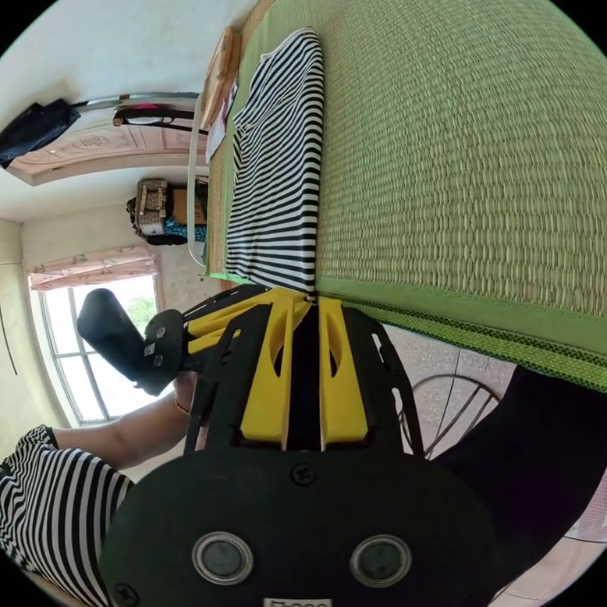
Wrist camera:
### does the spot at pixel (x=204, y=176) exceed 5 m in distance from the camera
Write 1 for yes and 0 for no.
0

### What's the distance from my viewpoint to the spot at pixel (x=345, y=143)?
19.0 cm or so.

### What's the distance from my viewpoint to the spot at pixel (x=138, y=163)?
The spot at pixel (x=138, y=163) sits about 158.8 cm away.

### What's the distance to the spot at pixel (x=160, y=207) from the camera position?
About 203.1 cm.

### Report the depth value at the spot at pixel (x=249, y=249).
Around 41.4 cm.

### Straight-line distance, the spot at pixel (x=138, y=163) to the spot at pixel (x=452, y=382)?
296.9 cm or so.

